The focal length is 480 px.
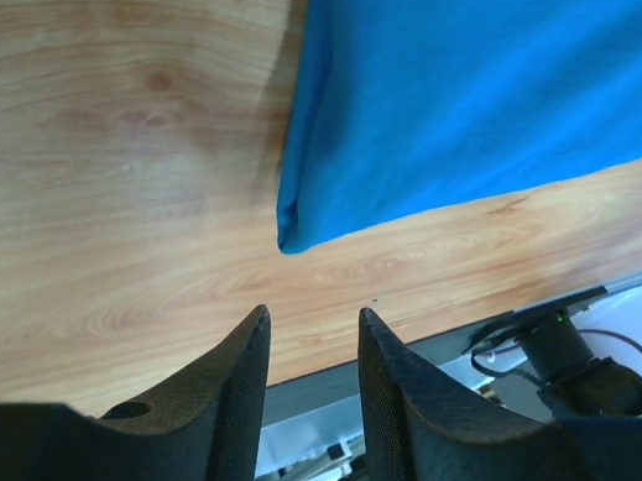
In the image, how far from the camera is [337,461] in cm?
93.3

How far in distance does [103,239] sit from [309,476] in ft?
3.36

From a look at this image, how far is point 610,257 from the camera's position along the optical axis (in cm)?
46.1

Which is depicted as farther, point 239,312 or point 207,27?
point 239,312

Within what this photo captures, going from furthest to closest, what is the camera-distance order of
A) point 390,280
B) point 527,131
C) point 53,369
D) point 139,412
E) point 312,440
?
point 312,440, point 390,280, point 53,369, point 527,131, point 139,412

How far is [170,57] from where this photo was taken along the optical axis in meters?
0.10

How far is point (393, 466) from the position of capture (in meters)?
0.08

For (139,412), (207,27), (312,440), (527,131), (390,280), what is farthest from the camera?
(312,440)

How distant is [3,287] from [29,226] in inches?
1.21

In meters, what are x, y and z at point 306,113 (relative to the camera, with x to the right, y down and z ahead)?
(-0.004, -0.031, 0.120)

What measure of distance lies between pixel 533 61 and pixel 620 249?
0.40 meters

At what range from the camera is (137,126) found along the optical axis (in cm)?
11.4

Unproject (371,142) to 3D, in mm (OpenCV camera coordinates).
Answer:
(12, -24, 119)

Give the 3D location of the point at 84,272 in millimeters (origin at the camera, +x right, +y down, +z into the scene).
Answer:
(-76, 10, 153)

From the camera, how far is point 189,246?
16.5 centimetres

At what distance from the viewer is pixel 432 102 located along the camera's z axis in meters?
0.12

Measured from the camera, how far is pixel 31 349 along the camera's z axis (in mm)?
180

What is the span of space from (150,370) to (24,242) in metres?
0.13

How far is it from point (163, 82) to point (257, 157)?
0.128 ft

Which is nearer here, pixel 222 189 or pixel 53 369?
pixel 222 189

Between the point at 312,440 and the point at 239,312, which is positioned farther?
the point at 312,440

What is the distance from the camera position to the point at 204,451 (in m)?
0.06

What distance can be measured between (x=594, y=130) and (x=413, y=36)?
3.58 inches
